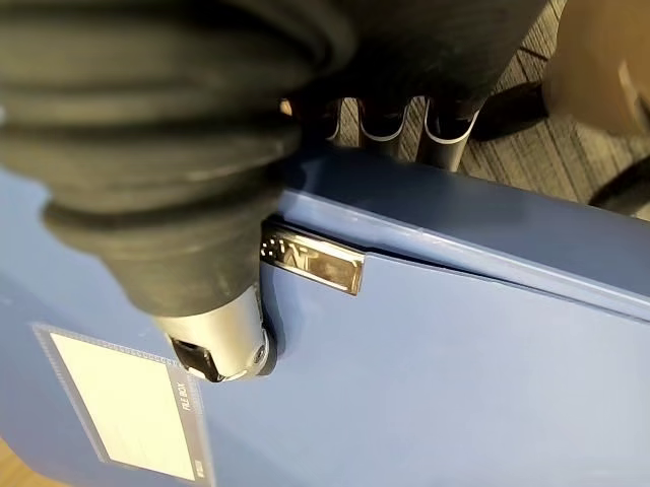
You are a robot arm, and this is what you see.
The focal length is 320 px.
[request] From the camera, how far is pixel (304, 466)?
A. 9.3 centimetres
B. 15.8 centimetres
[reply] B
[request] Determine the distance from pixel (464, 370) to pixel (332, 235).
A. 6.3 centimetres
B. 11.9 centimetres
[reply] A
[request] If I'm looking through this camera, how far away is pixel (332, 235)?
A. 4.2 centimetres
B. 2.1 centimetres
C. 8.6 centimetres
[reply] C
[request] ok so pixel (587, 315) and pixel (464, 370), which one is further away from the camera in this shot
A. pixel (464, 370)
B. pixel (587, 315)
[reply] A
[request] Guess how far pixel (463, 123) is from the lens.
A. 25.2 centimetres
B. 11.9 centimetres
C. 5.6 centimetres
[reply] B
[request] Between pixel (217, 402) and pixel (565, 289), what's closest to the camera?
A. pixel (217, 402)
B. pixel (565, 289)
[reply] B
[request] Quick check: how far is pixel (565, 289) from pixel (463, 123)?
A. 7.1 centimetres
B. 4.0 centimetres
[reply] A
